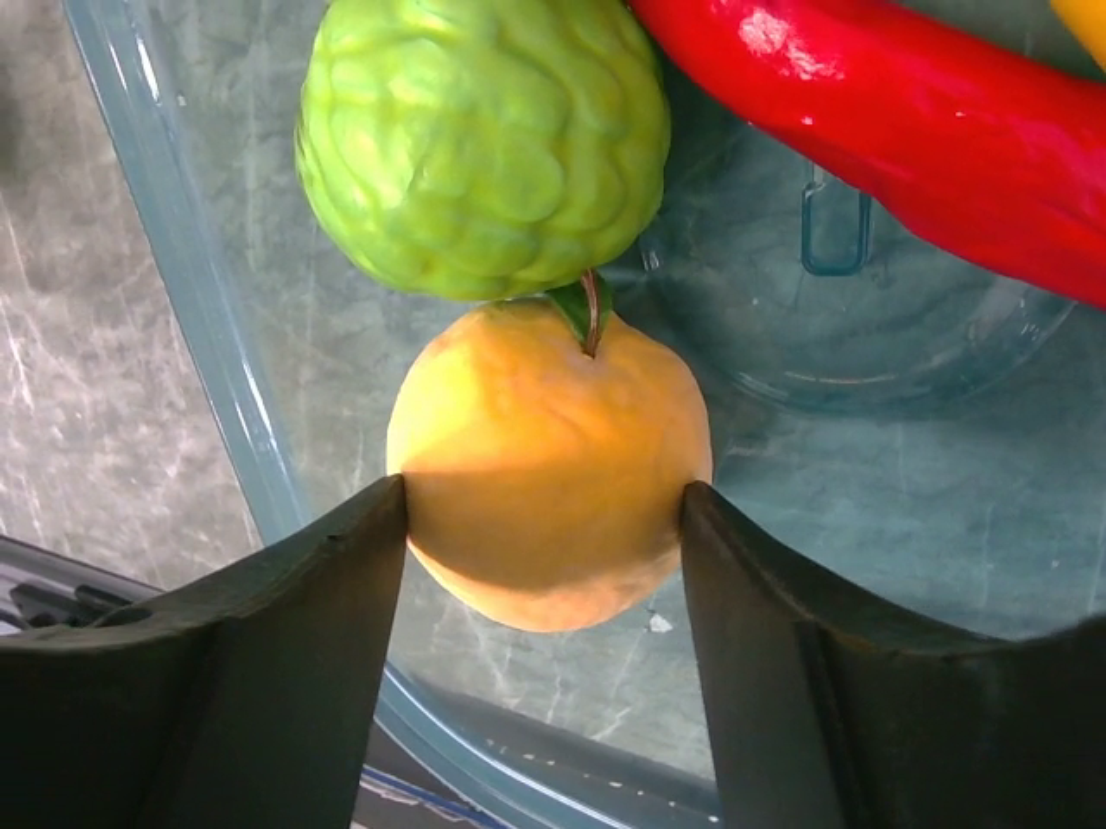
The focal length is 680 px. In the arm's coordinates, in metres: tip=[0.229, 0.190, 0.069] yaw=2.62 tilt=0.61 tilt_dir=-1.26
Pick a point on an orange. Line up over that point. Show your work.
Orange: pixel (545, 467)
Going straight down, the gripper lands at: (541, 495)
Offset right in the picture ~ 0.007 m
Offset up in the picture ~ 0.014 m
Picture right, in the arm's axes = (cos(yaw), sin(yaw)) = (cos(2.62), sin(2.62)) = (-0.867, 0.498)
Picture up, in the arm's axes = (-sin(yaw), cos(yaw)) = (-0.498, -0.867)
Move = offset right * picture right + offset up * picture up = 0.007 * (-0.867, 0.498) + 0.014 * (-0.498, -0.867) = (-0.013, -0.009) m
New position = tip + move = (0.229, 0.190) + (-0.013, -0.009) = (0.216, 0.181) m
Length of the move = sqrt((-0.013)**2 + (-0.009)**2) = 0.016 m
Already lined up (within 0.02 m)? 0.016 < 0.02, so yes
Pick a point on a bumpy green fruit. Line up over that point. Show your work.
Bumpy green fruit: pixel (481, 139)
Going straight down, the gripper lands at: (541, 495)
Offset right in the picture ~ -0.004 m
Offset up in the picture ~ 0.074 m
Picture right, in the arm's axes = (cos(yaw), sin(yaw)) = (cos(2.62), sin(2.62)) = (-0.867, 0.498)
Picture up, in the arm's axes = (-sin(yaw), cos(yaw)) = (-0.498, -0.867)
Move = offset right * picture right + offset up * picture up = -0.004 * (-0.867, 0.498) + 0.074 * (-0.498, -0.867) = (-0.033, -0.066) m
New position = tip + move = (0.229, 0.190) + (-0.033, -0.066) = (0.196, 0.124) m
Length of the move = sqrt((-0.033)**2 + (-0.066)**2) = 0.074 m
Already lined up (within 0.02 m)? 0.074 >= 0.02, so no
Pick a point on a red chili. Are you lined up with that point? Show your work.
Red chili: pixel (899, 113)
Going straight down, the gripper lands at: (541, 495)
Offset right in the picture ~ 0.056 m
Offset up in the picture ~ 0.078 m
Picture right, in the arm's axes = (cos(yaw), sin(yaw)) = (cos(2.62), sin(2.62)) = (-0.867, 0.498)
Picture up, in the arm's axes = (-sin(yaw), cos(yaw)) = (-0.498, -0.867)
Move = offset right * picture right + offset up * picture up = 0.056 * (-0.867, 0.498) + 0.078 * (-0.498, -0.867) = (-0.087, -0.040) m
New position = tip + move = (0.229, 0.190) + (-0.087, -0.040) = (0.142, 0.150) m
Length of the move = sqrt((-0.087)**2 + (-0.040)**2) = 0.096 m
Lined up (within 0.02 m)? 0.096 >= 0.02, so no
